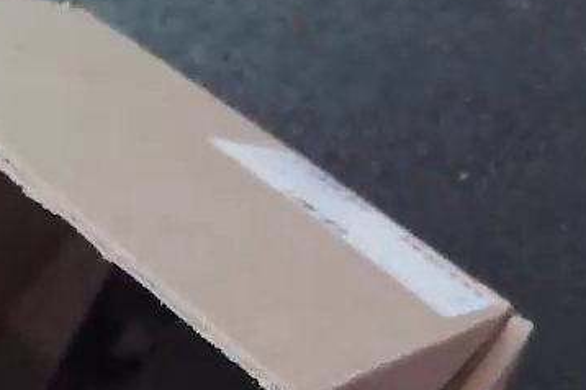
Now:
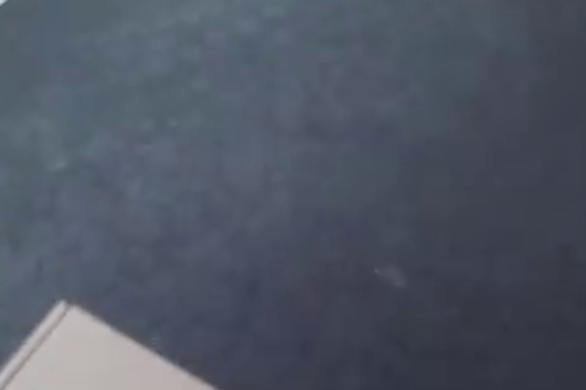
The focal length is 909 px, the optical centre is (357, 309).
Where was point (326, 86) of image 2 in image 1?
out of view
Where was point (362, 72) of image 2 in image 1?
out of view
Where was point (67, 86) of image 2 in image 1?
out of view
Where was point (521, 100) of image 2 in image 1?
out of view
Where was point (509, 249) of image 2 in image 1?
out of view
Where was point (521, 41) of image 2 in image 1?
out of view
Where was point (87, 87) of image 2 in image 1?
out of view
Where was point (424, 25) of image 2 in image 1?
out of view
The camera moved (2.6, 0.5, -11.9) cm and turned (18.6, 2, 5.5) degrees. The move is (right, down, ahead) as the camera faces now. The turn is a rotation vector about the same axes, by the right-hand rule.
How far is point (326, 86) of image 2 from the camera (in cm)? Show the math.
Match in image 1: out of view, so can't triangulate
Depth by eye ~ 60.3 cm
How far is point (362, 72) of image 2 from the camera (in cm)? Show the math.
Match in image 1: out of view, so can't triangulate
Depth by eye ~ 60.9 cm
